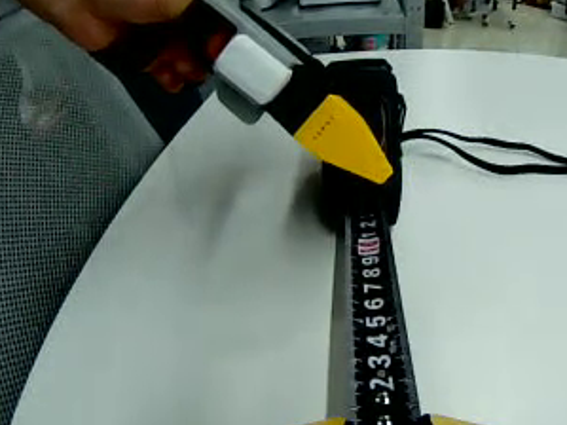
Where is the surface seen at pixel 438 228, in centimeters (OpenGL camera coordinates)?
(9.2, -0.9, -22.5)

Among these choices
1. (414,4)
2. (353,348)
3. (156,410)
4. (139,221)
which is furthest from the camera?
(414,4)

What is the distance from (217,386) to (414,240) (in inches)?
5.34

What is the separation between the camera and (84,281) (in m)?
0.25

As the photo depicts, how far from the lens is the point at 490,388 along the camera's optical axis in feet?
0.46

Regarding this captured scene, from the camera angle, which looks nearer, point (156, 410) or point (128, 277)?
point (156, 410)

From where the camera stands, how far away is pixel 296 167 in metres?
0.31

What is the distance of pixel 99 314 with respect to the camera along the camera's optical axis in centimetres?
22.1

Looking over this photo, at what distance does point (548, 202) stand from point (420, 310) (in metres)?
0.13

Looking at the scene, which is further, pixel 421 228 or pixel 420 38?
pixel 420 38

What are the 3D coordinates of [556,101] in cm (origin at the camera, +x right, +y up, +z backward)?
(28.9, 12.9, -35.1)

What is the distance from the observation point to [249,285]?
0.22 m

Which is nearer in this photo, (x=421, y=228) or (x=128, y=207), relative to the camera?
(x=421, y=228)

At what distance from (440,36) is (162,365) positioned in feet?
13.51

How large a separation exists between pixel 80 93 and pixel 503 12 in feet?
18.21

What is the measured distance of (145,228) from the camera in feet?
0.92

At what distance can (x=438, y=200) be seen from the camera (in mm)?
247

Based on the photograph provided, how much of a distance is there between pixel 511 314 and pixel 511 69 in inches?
16.06

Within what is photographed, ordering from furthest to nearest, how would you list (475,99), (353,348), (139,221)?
(475,99) → (139,221) → (353,348)

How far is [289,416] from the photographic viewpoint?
0.503 feet

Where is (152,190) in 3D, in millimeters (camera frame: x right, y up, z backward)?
(-110, 18, -320)

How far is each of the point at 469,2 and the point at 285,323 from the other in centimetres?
499.5

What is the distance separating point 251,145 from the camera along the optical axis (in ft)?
1.16
